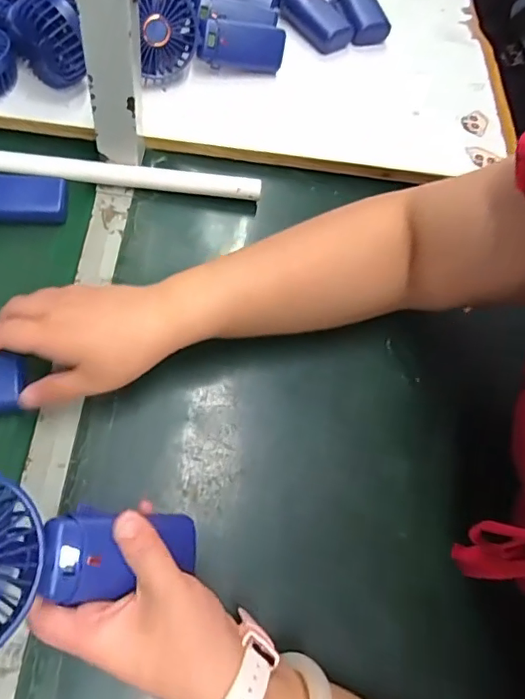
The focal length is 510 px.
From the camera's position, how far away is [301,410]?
42.1 centimetres

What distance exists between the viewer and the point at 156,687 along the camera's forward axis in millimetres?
276

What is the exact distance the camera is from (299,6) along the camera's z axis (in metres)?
0.55

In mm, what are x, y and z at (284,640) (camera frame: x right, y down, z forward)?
(9, 182, 357)

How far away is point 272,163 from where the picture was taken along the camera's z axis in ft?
1.67

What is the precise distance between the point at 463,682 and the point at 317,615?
0.283 ft

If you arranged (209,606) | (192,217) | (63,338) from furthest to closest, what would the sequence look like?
(192,217) → (63,338) → (209,606)

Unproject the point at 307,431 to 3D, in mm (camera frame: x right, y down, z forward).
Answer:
(30, 60, 415)

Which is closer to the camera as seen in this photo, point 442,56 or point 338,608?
point 338,608

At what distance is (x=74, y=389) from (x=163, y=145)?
0.903 ft

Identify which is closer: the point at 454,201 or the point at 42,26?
the point at 454,201

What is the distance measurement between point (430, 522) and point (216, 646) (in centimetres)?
18.3

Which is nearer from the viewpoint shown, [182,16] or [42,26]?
[42,26]

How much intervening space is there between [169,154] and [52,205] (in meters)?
0.13

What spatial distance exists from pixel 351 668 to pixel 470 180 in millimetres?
321

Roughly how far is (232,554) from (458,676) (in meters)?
0.15

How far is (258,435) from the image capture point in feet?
1.33

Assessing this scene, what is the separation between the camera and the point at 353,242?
0.37 meters

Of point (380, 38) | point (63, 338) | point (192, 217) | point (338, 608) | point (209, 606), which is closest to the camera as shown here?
point (209, 606)

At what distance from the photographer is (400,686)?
1.148 ft

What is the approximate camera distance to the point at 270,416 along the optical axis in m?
0.41

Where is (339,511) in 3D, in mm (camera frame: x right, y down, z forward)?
(50, 112, 395)

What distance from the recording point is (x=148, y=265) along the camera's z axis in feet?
1.47
